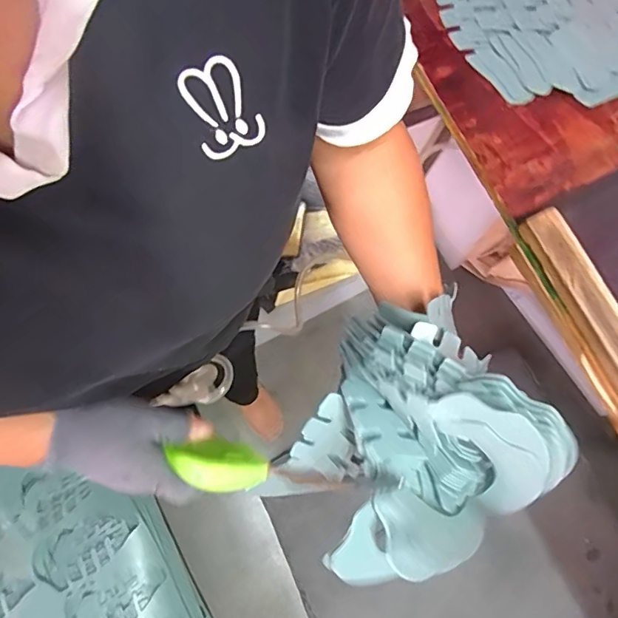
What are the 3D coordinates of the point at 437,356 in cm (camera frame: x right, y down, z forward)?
(9.5, 3.5, 35.7)

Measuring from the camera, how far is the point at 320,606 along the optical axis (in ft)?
3.681

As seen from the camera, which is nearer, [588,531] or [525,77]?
[525,77]

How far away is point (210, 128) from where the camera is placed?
20.8 centimetres

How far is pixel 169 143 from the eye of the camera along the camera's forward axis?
0.673 feet

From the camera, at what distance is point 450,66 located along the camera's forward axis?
51.4 centimetres

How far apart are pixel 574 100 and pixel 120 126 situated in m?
0.511

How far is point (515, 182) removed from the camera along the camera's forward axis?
19.30 inches

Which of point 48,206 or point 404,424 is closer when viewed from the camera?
point 48,206

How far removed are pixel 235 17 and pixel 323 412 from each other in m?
0.290

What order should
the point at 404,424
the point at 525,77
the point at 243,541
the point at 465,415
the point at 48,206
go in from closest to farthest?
the point at 48,206 → the point at 465,415 → the point at 404,424 → the point at 525,77 → the point at 243,541

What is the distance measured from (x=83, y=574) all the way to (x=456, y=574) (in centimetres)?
79.7

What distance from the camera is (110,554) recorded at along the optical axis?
0.964 meters

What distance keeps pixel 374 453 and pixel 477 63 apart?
0.430 m

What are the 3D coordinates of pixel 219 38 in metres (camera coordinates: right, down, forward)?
(-0.034, -0.104, 0.186)

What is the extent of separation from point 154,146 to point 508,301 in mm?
1434

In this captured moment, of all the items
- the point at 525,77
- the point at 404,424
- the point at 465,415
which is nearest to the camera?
the point at 465,415

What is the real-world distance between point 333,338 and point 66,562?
0.839 meters

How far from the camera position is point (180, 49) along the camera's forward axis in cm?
18.1

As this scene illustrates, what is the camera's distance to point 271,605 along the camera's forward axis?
1.172 m

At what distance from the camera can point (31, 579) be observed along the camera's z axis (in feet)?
3.070

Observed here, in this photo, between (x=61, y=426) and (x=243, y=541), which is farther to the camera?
(x=243, y=541)

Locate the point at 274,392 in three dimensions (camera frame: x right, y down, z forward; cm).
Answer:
(-9.9, 24.2, 139.0)
